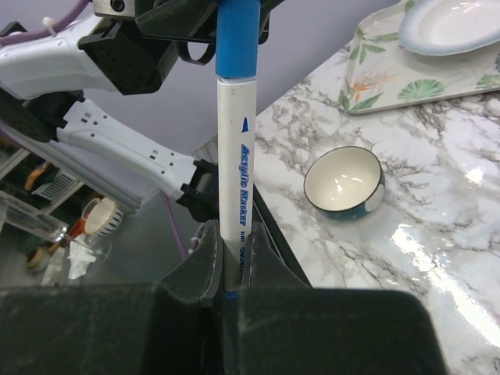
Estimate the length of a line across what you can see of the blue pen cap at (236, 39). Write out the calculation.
Physical size ~ 1.1 cm
Endpoints: (216, 38), (257, 40)
Apparent size = sqrt((257 - 216)**2 + (40 - 38)**2) = 41 px
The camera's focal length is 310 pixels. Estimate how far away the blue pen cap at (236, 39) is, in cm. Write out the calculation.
Distance from the camera = focal length * physical size / apparent size = 310 * 1.1 / 41 = 8.3 cm
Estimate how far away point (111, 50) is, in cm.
24.2
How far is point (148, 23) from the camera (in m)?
0.115
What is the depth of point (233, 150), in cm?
9.9
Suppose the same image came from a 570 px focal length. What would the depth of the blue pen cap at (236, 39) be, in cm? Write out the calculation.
Distance from the camera = focal length * physical size / apparent size = 570 * 1.1 / 41 = 15.3 cm
